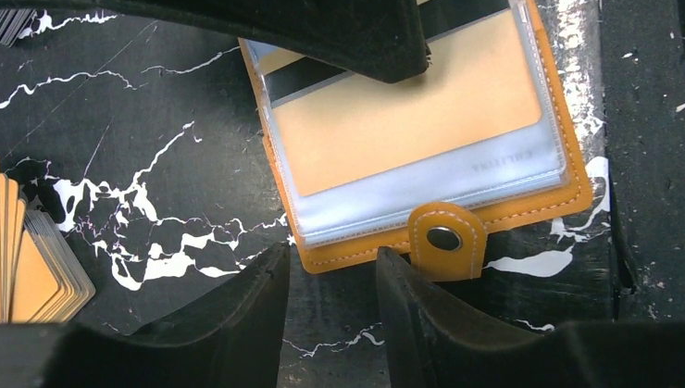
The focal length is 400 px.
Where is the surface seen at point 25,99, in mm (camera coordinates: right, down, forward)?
(-170, -51, 212)

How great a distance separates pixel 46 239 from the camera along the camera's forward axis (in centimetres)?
20.0

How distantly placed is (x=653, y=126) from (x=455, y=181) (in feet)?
0.211

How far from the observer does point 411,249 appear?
0.450 ft

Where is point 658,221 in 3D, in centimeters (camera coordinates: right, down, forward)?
(10.1, 0.9, 12.8)

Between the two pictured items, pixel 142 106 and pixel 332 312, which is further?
pixel 142 106

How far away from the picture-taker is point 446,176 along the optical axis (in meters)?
0.132

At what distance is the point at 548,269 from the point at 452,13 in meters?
0.090

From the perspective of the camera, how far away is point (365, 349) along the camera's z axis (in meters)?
0.156

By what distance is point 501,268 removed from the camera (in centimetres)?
13.9

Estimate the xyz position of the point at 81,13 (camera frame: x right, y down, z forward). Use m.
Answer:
(-0.128, -0.089, 0.196)

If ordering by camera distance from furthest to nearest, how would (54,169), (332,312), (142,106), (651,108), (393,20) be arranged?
(54,169), (142,106), (332,312), (651,108), (393,20)

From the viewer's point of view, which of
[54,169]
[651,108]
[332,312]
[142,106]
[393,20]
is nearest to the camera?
[393,20]

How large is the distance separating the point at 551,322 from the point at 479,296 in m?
0.024

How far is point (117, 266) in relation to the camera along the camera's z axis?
19.7 centimetres

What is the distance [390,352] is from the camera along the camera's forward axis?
11.1cm

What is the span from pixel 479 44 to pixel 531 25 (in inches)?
0.62

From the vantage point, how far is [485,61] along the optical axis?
12.6 cm

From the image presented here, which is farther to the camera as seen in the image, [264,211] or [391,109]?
[264,211]

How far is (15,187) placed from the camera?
193 millimetres

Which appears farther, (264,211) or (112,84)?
(112,84)

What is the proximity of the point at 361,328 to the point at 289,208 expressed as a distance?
55mm

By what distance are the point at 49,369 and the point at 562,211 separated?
0.440ft
